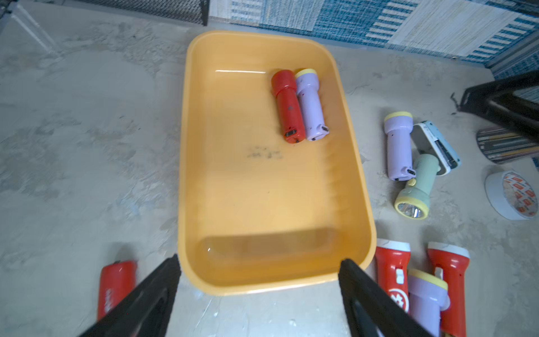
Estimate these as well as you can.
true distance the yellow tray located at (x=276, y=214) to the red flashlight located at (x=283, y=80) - 22.0 cm.
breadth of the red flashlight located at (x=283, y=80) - 3.7 cm.
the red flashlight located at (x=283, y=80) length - 12.8 cm.
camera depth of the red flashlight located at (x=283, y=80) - 33.8 cm.
